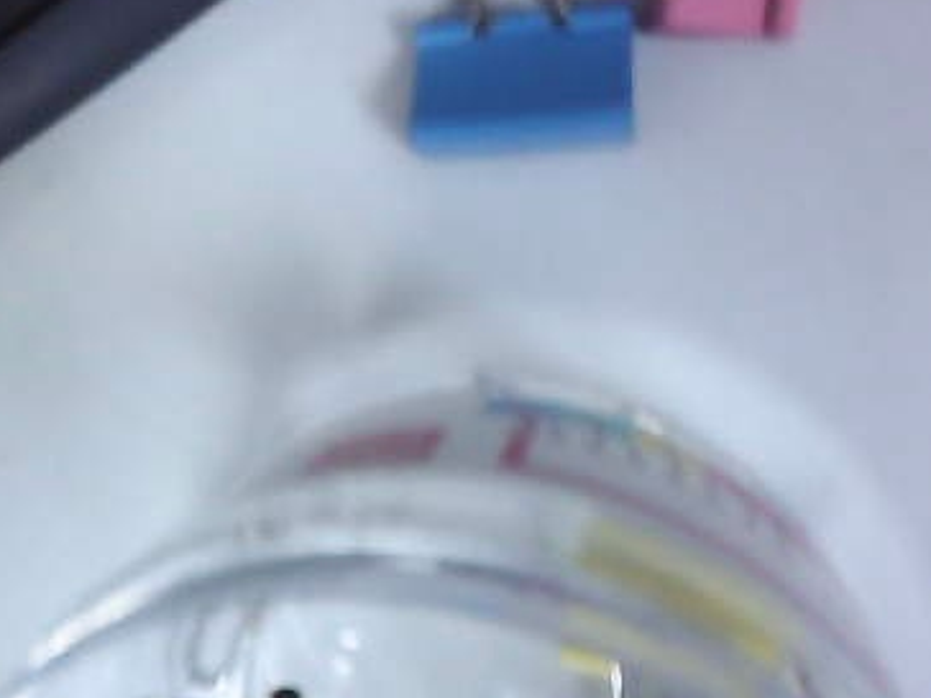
- true width of the blue clip at (528, 80): 1.6 centimetres.
- the blue clip at (528, 80) end-to-end length: 2.4 centimetres.
- camera range to the blue clip at (528, 80): 13.3 centimetres.
